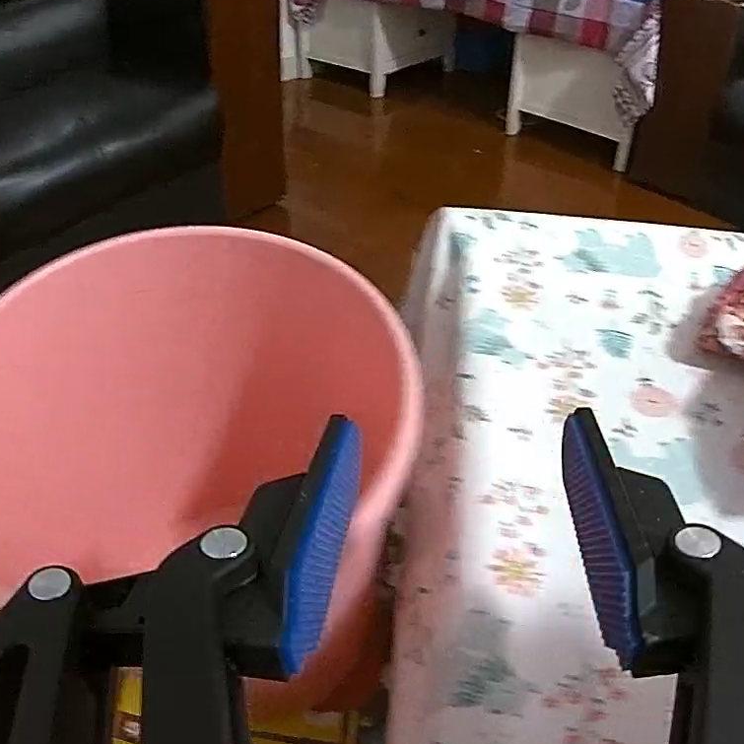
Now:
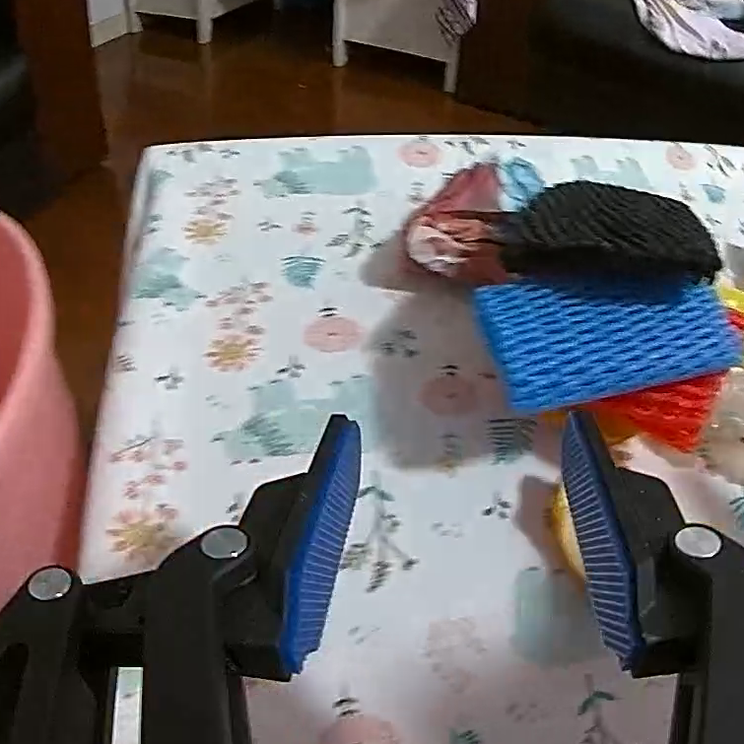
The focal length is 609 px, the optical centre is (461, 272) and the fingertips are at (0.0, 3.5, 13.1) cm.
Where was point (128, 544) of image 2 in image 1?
[507, 578]
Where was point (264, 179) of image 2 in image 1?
[564, 254]
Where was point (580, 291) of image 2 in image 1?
out of view
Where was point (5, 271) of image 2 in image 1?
[347, 311]
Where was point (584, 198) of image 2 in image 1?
out of view
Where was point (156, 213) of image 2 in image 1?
[471, 274]
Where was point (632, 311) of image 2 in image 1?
out of view
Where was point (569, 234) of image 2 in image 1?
out of view
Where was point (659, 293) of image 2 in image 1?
out of view
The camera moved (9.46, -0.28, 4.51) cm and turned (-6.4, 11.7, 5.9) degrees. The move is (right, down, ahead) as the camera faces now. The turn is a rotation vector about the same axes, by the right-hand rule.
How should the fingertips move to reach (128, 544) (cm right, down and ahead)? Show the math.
Match in image 1: (507, 578)
Lens distortion: too large to triangulate
Estimated depth ≈ 16.4 cm
Right of the camera ≈ -11.0 cm
Down from the camera ≈ 9.0 cm
Offset = (right, down, depth) - fingertips = (-11.0, 9.0, 16.4) - (0.0, 3.5, 13.1) = (-11.0, 5.5, 3.3) cm
Would closing now pinch that exact spot? no
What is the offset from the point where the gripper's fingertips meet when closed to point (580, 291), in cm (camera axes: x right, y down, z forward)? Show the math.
Match in image 1: out of view, so can't triangulate
Estimated depth ≈ 21.6 cm
Right of the camera = (x - centre x) × depth / focal length = (580 - 461) × 21.6 / 609 = 4.2 cm
Down from the camera = (y - centre y) × depth / focal length = (291 - 272) × 21.6 / 609 = 0.7 cm
Offset = (right, down, depth) - fingertips = (4.2, 0.7, 21.6) - (0.0, 3.5, 13.1) = (4.2, -2.8, 8.5) cm
Would closing now pinch that exact spot? no
